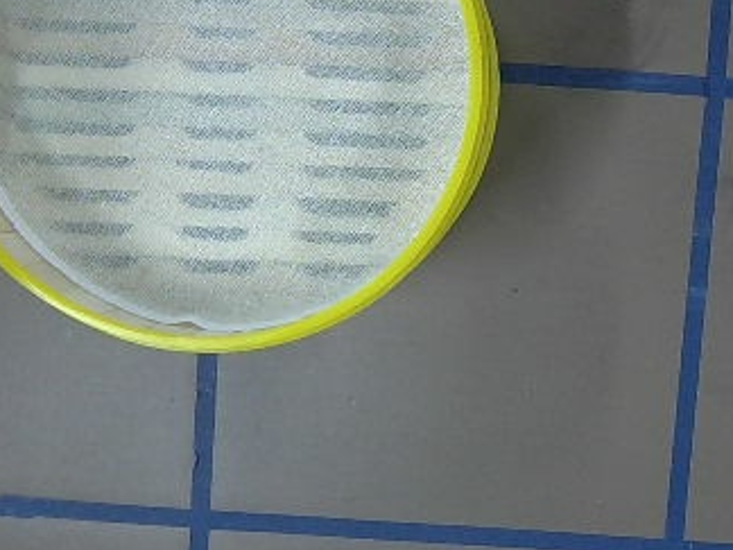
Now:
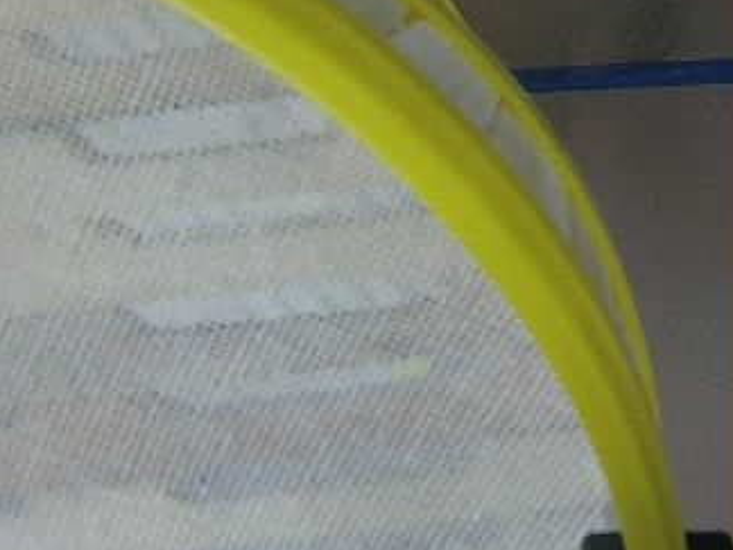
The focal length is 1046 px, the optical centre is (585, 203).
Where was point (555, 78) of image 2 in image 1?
[551, 74]
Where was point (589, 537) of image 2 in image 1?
moved
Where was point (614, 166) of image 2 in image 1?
[592, 154]
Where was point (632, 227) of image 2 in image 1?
[601, 207]
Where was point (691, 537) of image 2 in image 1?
on the gripper
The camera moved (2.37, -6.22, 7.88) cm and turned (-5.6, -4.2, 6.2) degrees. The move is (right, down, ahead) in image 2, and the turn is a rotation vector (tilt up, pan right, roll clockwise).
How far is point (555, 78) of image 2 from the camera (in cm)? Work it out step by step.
In image 1: (551, 74)
Lens distortion: small
Without the rotation = (551, 74) rotated by (5.6, 4.2, -6.2) degrees = (608, -31)
Parallax in y = -31 - 78 = -109 px
Pixels from centre = -31 - 203 = -234 px
Depth = (focal length × move down - pixels from centre × move ahead) / parallax = (1046 × (-6.22) - (-234) × 7.88) / (-109) = (-6506.12 - (-1843.92)) / (-109) = -4662.2 / (-109) = 42.8 cm
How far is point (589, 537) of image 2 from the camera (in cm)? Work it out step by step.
In image 1: it moved, so can't triangulate
Depth by eye ≈ 15.7 cm
